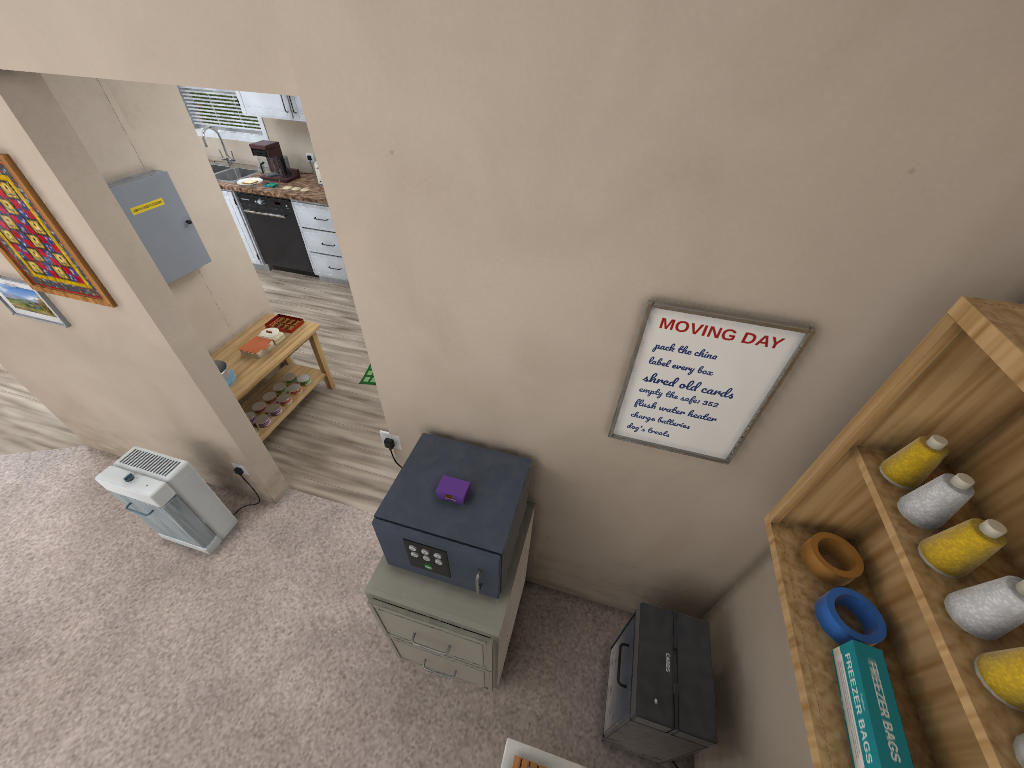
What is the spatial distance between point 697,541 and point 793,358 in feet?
2.750

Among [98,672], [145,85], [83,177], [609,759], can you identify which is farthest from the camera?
[145,85]

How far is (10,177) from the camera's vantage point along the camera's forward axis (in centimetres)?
119.6

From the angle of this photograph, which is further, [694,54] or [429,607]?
[429,607]

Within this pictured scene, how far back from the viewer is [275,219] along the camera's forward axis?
3866 millimetres

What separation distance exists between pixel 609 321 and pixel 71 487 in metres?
3.252

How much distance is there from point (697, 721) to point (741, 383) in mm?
1053

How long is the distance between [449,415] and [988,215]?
1.272m

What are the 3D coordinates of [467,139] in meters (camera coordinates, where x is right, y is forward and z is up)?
(-0.087, 0.791, 0.480)

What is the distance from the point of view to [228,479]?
2298mm

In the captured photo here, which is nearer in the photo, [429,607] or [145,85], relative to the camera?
[429,607]

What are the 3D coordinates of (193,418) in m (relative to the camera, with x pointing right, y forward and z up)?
(-1.515, 1.917, -0.164)

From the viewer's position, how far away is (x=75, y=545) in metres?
2.125

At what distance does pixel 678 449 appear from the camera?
1158mm

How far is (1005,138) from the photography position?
1.934ft

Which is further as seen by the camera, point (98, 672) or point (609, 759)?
point (98, 672)

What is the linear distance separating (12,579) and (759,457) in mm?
3361

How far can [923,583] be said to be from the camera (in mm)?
606

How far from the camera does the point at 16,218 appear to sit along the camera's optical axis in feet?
4.298

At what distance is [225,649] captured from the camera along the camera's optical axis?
1.805m

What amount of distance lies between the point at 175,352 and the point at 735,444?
2.017 metres

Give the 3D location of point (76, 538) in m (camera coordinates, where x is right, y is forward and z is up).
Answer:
(-2.327, 2.153, -0.826)

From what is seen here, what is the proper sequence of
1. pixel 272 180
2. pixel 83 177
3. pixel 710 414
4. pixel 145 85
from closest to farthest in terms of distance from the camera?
pixel 710 414, pixel 83 177, pixel 145 85, pixel 272 180
